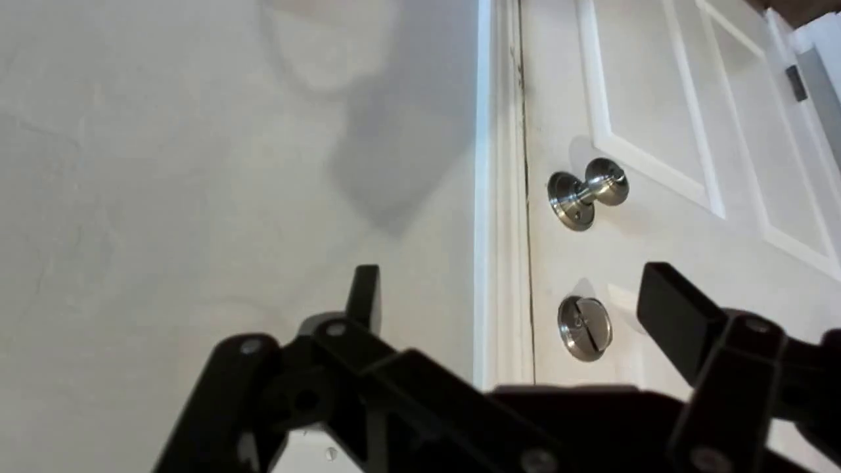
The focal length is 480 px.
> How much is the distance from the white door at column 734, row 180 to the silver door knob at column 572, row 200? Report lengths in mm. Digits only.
457
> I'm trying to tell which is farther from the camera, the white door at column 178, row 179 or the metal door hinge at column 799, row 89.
metal door hinge
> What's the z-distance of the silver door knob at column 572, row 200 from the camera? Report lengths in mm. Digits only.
521
